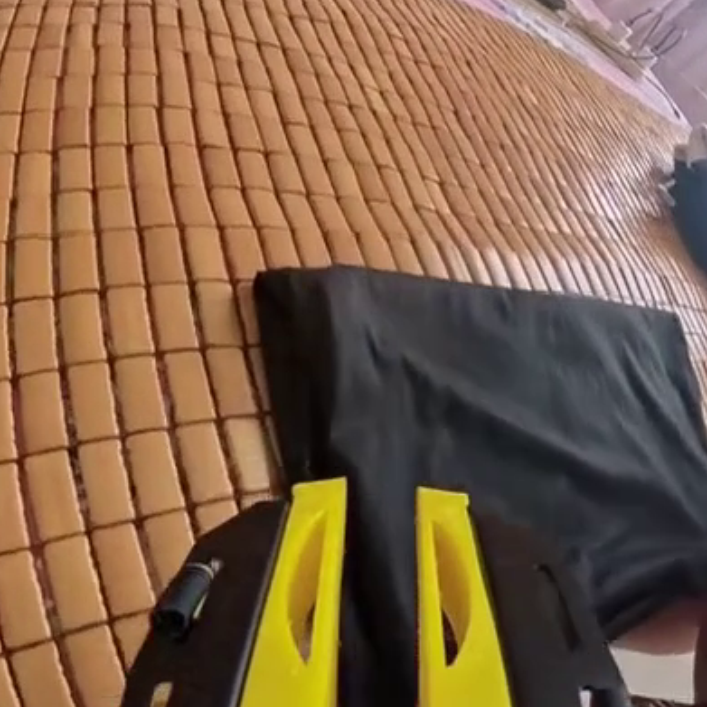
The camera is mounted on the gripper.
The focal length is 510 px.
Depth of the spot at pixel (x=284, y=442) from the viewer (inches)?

11.8

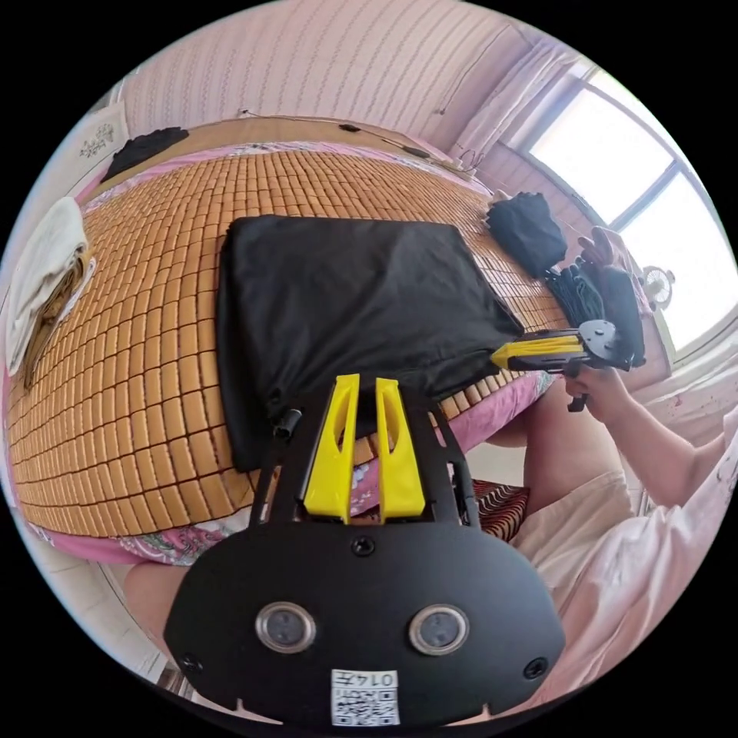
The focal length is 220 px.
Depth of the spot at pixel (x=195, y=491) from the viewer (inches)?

6.4

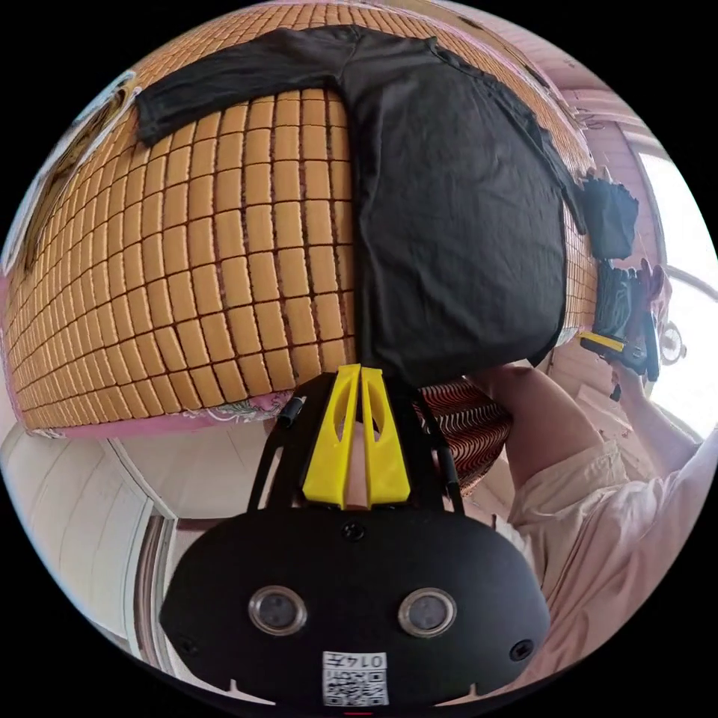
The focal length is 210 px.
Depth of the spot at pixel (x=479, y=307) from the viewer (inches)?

10.5

